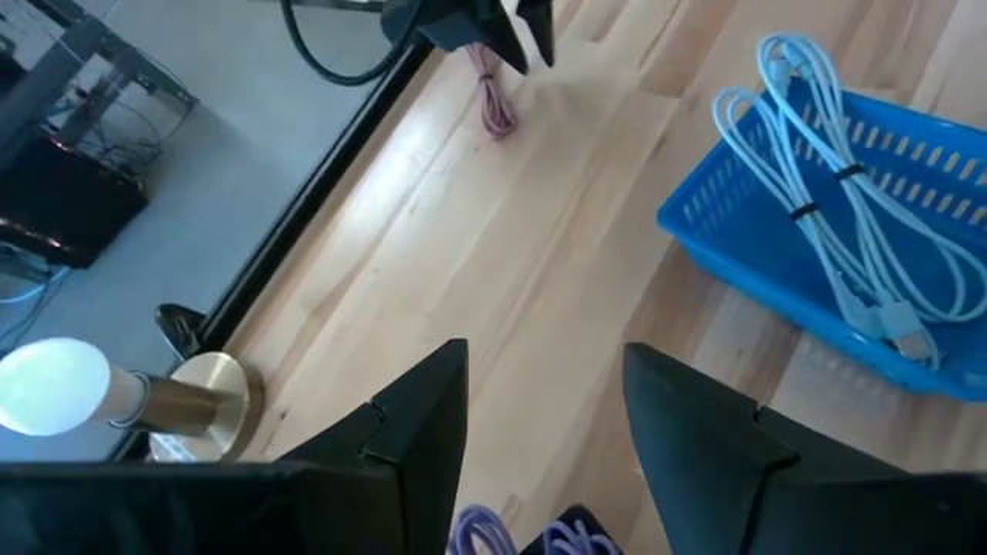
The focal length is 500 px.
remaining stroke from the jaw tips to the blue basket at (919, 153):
0.161 meters
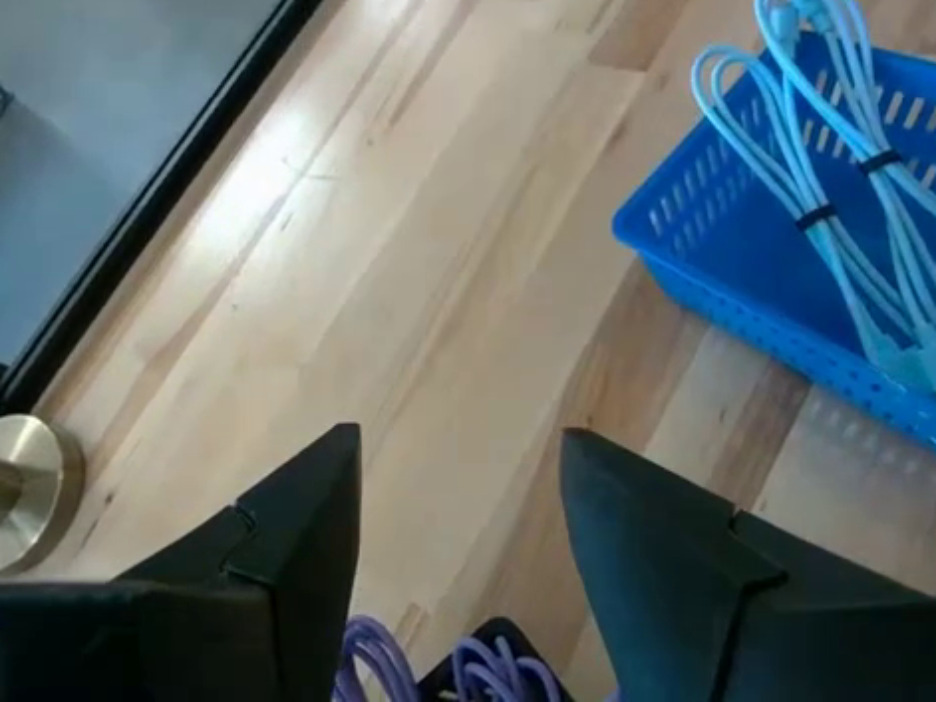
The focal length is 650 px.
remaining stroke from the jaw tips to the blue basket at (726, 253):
0.190 meters
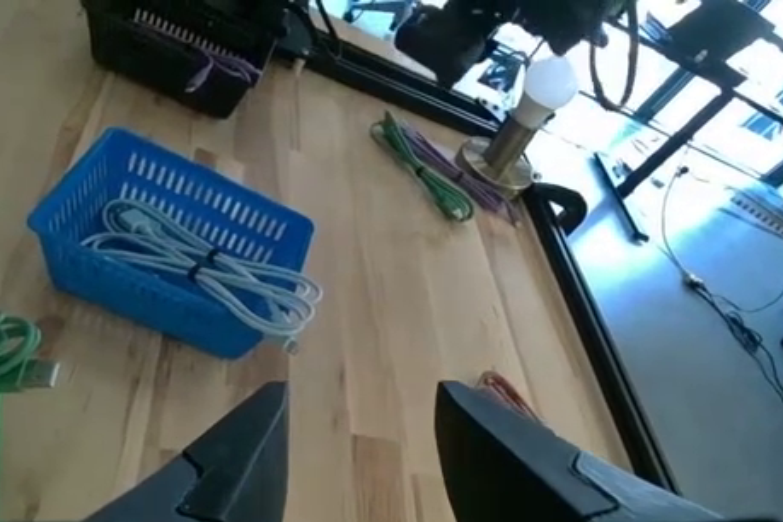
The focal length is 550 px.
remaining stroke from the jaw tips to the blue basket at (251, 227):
0.305 meters
